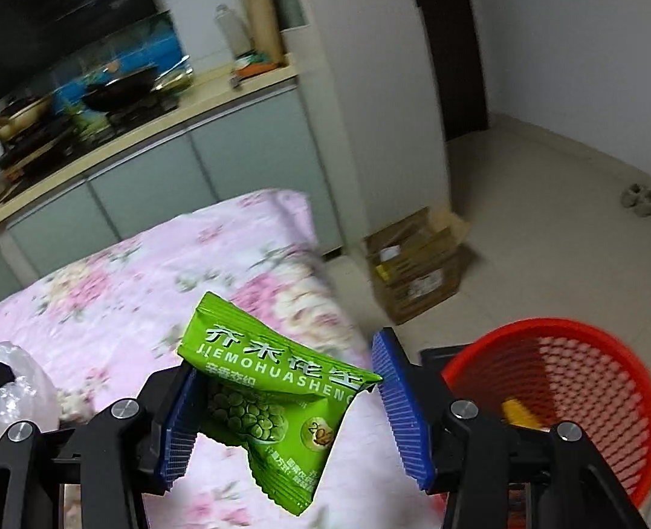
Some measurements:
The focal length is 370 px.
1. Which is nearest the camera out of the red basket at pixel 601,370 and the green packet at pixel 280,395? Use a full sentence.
For the red basket at pixel 601,370 versus the green packet at pixel 280,395, closer to the camera is the green packet.
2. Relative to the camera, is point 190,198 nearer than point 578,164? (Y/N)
Y
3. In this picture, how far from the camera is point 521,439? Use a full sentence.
The range from the camera to point 521,439 is 7.0 centimeters.
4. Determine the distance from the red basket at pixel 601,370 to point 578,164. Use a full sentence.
A string stretched from the red basket at pixel 601,370 to point 578,164 would measure 185.1 centimeters.
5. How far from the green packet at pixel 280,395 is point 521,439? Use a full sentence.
The green packet at pixel 280,395 lies at a distance from point 521,439 of about 6.3 centimeters.
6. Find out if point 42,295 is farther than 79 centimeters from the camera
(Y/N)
N
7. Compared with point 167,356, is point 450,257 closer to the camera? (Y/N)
N
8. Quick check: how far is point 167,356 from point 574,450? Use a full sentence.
The distance separating point 167,356 and point 574,450 is roughly 35.6 centimeters.
